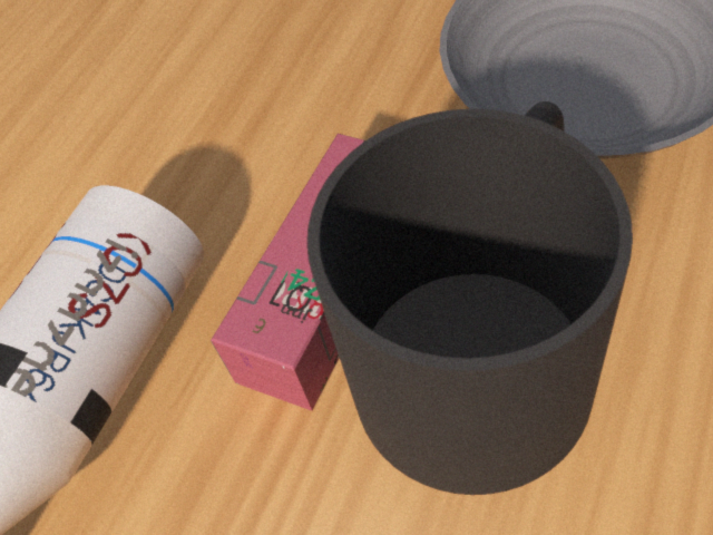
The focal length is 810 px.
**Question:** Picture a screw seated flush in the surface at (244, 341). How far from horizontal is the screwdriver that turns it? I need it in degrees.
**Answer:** approximately 89°

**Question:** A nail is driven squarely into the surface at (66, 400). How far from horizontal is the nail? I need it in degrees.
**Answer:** approximately 32°

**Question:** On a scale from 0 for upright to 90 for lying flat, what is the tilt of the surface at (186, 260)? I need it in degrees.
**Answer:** approximately 5°

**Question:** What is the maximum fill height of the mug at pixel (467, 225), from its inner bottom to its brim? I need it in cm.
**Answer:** approximately 8 centimetres

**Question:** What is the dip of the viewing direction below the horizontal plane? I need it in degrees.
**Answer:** approximately 55°

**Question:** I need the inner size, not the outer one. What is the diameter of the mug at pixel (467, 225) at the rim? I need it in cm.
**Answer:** approximately 8 centimetres

